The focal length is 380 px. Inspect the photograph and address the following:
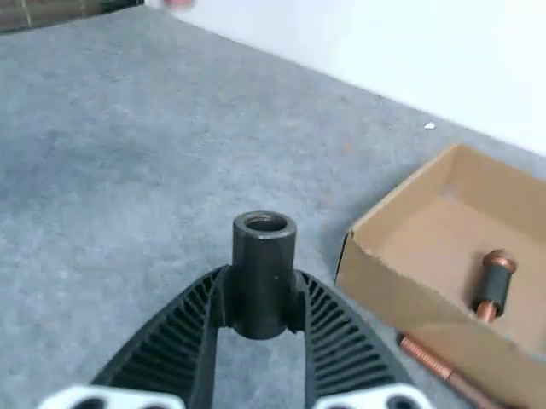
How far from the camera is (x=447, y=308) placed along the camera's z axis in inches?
7.66

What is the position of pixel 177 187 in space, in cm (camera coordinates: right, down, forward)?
(-8.9, -1.5, 32.5)

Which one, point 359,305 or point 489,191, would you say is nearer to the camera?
point 359,305

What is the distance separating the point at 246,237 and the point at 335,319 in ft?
0.110

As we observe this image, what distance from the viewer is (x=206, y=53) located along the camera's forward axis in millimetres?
557

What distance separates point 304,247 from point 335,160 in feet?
0.404

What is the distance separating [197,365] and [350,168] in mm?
302

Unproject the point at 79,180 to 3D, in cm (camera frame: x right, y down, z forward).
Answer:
(-16.9, -2.1, 32.2)

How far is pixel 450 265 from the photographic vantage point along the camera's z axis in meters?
0.279

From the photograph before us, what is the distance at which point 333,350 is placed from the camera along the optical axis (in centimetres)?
9.0

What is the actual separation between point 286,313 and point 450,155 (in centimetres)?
24.3

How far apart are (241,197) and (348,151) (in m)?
0.131

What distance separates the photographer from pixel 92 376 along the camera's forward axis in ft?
0.661

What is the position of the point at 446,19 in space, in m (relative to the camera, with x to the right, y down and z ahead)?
(0.174, -0.197, 0.409)

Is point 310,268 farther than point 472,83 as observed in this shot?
No

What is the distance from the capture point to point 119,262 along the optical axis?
260 millimetres

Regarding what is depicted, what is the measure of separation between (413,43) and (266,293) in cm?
42.1

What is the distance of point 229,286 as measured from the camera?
0.391 ft

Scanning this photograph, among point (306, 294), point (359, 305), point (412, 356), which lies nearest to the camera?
point (306, 294)

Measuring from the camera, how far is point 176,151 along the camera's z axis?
14.38 inches

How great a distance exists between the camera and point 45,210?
0.292m

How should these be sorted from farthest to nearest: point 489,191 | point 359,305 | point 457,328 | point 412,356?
point 489,191
point 359,305
point 412,356
point 457,328
